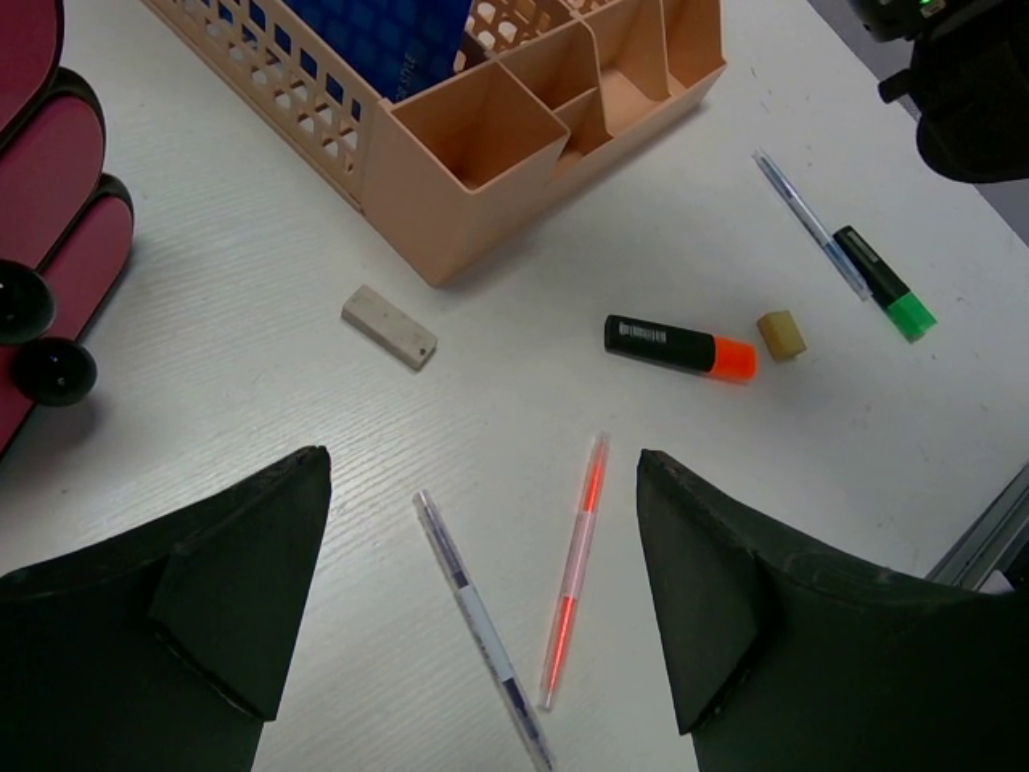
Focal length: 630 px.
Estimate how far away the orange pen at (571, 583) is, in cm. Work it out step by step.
True size ≈ 15.5 cm
Opposite edges: (544, 710), (604, 433)
Apparent size = sqrt((604 - 544)^2 + (710 - 433)^2) = 283 px
Depth = focal length * true size / apparent size = 630 * 15.5 / 283 = 34.5 cm
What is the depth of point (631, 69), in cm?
47.9
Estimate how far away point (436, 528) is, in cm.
32.7
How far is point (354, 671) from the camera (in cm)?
29.2
